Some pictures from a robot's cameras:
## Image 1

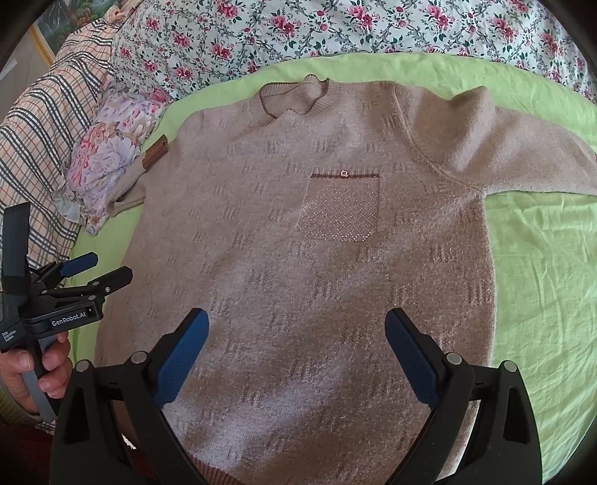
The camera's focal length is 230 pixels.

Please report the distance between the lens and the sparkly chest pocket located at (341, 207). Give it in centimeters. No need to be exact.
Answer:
20 cm.
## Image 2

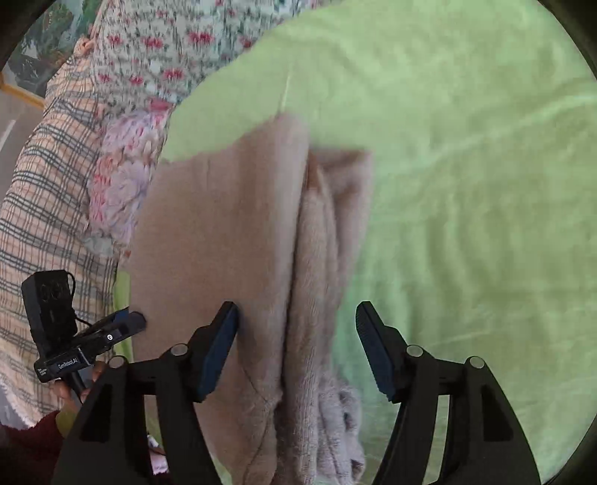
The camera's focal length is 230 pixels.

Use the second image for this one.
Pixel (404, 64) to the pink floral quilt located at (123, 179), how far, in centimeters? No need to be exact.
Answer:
61 cm.
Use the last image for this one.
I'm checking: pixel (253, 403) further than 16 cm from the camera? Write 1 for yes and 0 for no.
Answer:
0
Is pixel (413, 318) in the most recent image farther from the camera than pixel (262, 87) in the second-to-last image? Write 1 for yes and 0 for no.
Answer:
0
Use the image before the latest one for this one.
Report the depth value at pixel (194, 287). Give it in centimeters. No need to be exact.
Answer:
20 cm.
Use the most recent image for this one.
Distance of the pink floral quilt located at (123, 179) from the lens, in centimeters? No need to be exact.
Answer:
44 cm.
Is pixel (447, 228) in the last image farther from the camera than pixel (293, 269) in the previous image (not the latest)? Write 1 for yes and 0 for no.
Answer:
0
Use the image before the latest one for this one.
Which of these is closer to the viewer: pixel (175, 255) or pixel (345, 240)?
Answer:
Pixel (345, 240).
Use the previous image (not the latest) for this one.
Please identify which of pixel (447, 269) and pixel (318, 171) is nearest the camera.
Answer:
Pixel (447, 269).
